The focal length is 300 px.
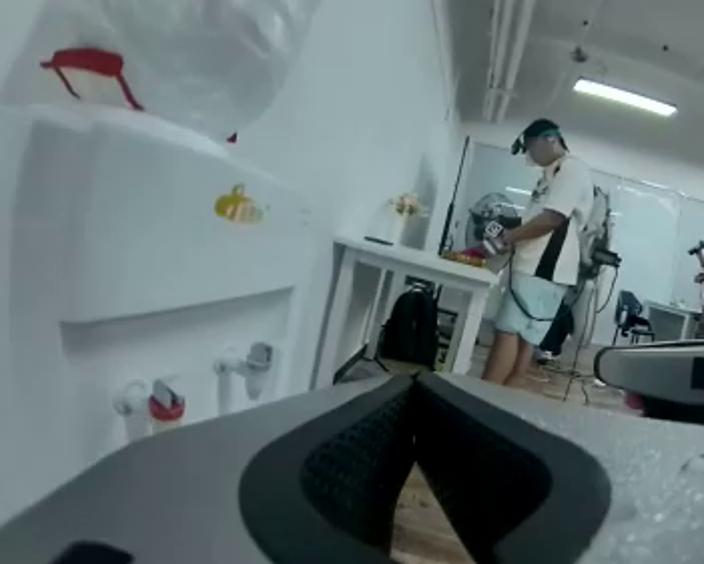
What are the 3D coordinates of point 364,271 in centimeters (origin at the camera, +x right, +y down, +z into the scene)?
(6.0, -5.0, 156.2)

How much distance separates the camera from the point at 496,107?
3184 mm

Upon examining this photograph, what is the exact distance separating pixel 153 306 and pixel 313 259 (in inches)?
33.85

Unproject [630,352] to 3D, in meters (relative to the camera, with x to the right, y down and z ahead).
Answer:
(0.169, 0.054, 0.142)

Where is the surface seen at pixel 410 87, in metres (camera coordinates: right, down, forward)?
(0.283, -1.044, 1.385)

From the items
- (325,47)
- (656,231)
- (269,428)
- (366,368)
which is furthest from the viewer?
(656,231)

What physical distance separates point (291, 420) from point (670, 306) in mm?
4827

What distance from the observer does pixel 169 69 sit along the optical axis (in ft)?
0.66

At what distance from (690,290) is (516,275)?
4.35 m

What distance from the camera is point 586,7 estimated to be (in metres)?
1.74

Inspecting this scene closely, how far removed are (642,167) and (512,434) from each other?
5.18 meters

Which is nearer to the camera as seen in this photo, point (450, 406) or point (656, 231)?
point (450, 406)

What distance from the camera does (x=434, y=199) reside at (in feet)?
9.90

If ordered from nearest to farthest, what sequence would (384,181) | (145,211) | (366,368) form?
(145,211), (384,181), (366,368)

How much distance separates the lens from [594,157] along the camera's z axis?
10.248 ft

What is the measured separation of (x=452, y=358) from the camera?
1.79 metres

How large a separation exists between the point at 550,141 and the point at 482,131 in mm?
2931

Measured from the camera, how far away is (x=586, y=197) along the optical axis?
109.5 centimetres

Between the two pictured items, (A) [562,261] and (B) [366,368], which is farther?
(B) [366,368]

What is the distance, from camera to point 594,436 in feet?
0.18

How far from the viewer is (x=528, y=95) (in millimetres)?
3264

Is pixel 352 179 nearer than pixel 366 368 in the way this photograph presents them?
Yes

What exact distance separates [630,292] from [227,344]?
4405mm
